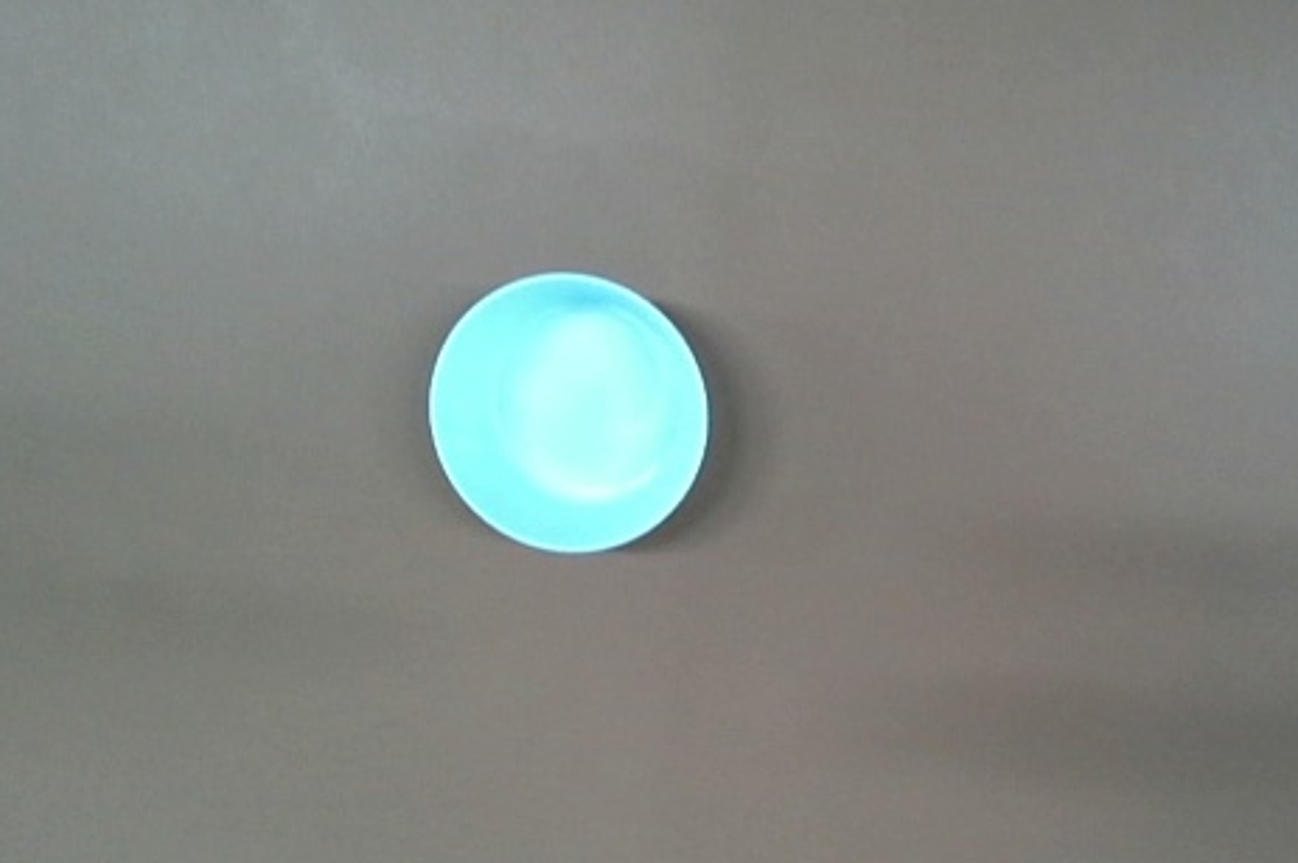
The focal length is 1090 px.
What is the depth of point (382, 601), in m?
0.53
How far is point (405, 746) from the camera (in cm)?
54.7
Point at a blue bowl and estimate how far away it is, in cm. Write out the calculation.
Pixel: (570, 410)
Edge pixels: (430, 411), (707, 411)
Size in pixels = 707 - 430 = 277 px
True size: about 12.0 cm
Distance from the camera = focal length * true size / size in pixels = 1090 * 12.0 / 277 = 47.2 cm
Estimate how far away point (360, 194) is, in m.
0.49
